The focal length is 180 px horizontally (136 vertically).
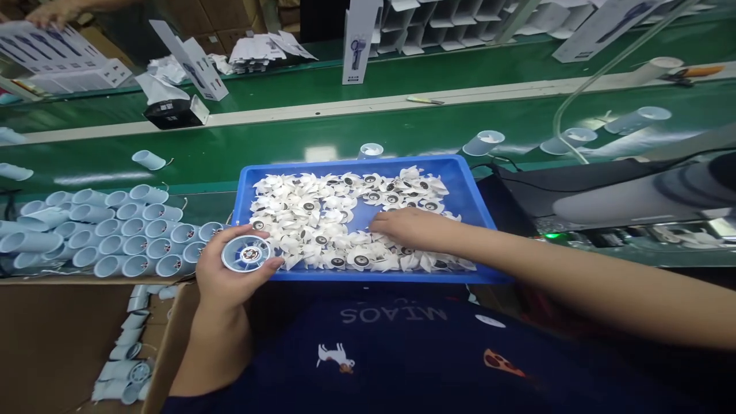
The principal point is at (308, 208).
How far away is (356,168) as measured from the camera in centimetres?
39.4

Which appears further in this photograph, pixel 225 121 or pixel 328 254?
pixel 225 121

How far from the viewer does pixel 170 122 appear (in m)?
0.590

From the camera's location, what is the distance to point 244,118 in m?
0.613

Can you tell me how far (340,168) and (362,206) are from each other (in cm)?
11.9

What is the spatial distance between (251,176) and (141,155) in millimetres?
370

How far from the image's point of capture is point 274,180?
388 mm

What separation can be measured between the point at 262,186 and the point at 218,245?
0.766ft

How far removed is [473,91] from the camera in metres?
0.544

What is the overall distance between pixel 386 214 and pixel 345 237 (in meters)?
0.090

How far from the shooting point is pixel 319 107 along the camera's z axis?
0.587 m

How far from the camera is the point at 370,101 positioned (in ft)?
1.862

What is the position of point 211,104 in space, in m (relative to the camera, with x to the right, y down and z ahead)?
(-0.421, -0.598, 0.783)

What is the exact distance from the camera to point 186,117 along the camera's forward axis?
1.885 feet

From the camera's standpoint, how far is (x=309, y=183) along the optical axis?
38.4cm

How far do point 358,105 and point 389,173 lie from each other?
364 mm

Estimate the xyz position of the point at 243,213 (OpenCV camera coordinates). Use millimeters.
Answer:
(-131, 13, 362)

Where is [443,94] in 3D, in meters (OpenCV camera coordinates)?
(0.407, -0.455, 0.548)

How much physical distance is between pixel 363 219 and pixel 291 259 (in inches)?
7.60

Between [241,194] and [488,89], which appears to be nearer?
[241,194]
